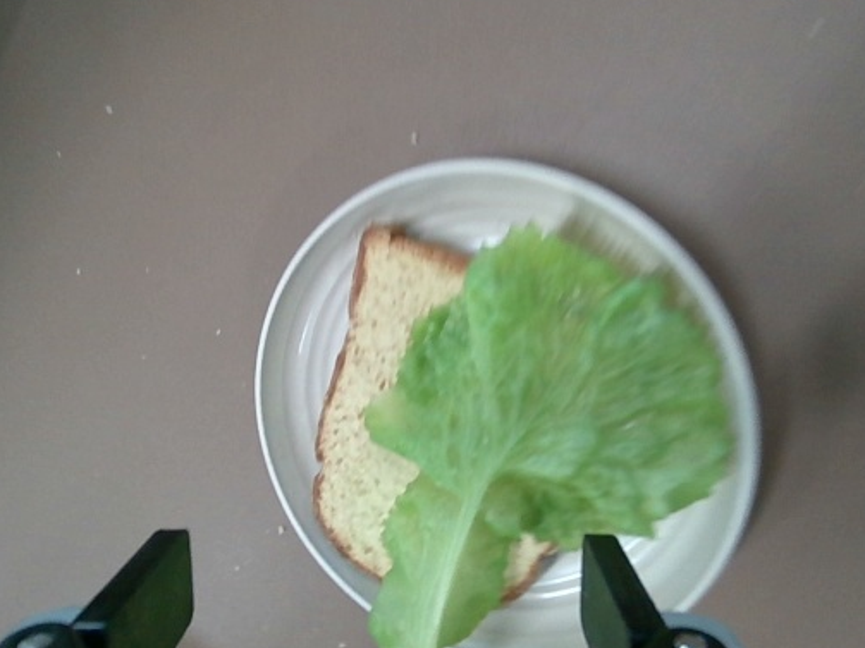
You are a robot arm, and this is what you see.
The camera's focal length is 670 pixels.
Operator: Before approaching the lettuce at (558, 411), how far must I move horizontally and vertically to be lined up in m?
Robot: Right by 0.052 m and up by 0.017 m
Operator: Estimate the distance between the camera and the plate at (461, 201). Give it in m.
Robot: 0.256 m
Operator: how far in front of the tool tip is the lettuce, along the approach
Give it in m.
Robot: 0.065 m
